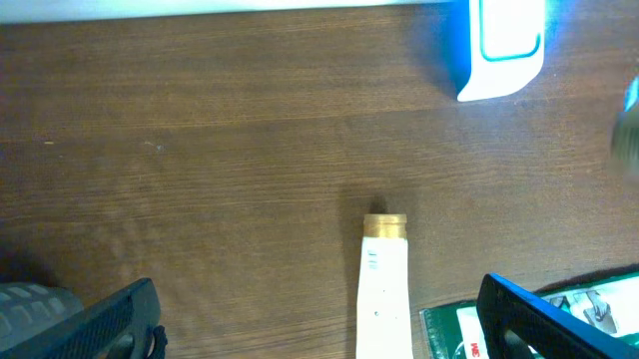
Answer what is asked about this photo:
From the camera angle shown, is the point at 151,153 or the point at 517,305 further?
the point at 151,153

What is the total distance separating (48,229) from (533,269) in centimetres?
58.5

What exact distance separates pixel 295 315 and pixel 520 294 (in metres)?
0.334

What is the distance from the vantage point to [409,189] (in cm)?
40.5

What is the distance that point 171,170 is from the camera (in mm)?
388

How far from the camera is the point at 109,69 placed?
399 millimetres

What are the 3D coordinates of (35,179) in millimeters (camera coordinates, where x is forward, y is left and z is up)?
(376, 335, 0)

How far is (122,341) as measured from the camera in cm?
8.2

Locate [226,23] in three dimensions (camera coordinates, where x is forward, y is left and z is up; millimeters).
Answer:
(417, 123, 203)

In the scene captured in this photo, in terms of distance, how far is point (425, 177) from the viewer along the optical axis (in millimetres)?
409

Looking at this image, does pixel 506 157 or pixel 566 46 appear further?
pixel 566 46

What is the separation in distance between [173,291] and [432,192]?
33.2cm

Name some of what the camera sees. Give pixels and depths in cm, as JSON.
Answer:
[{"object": "scanner", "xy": [504, 45], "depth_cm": 36.2}]

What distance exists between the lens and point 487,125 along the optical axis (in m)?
0.424

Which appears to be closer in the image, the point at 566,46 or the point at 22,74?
the point at 22,74

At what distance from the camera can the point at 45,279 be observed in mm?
362

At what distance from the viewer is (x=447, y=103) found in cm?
42.4

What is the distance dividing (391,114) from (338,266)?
0.666 ft
